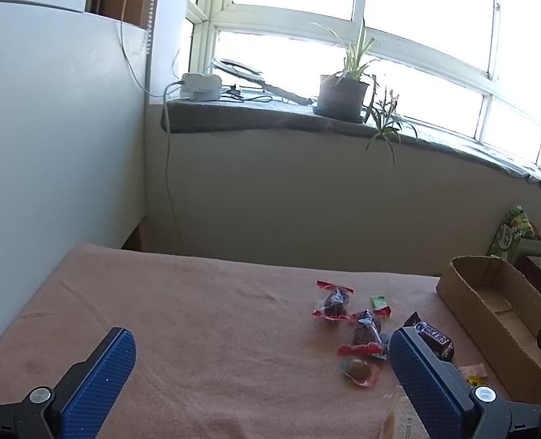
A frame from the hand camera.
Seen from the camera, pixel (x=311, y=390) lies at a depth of 278 mm.
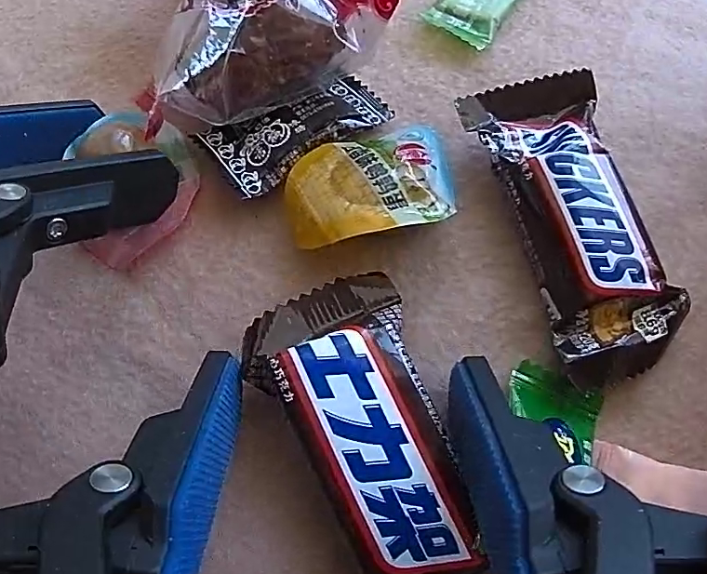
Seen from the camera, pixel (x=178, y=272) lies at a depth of 142 mm.
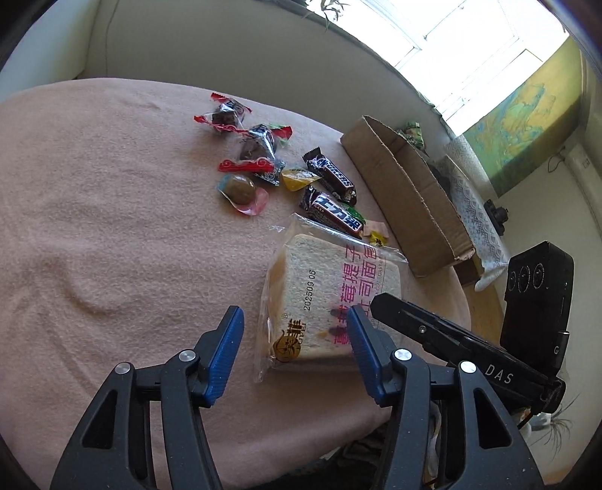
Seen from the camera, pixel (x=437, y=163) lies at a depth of 1093 mm.
